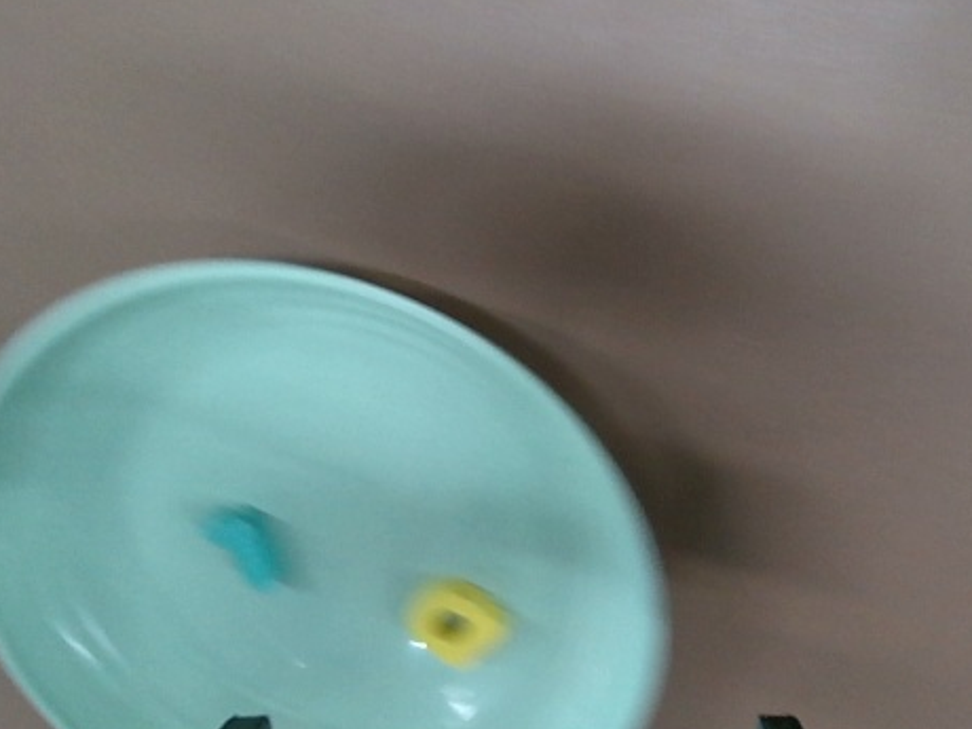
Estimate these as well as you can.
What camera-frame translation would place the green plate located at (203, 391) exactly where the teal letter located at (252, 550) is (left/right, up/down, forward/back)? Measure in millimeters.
8 mm to the right / 46 mm down / 14 mm forward.
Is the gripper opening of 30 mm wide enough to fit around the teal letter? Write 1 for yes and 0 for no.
1
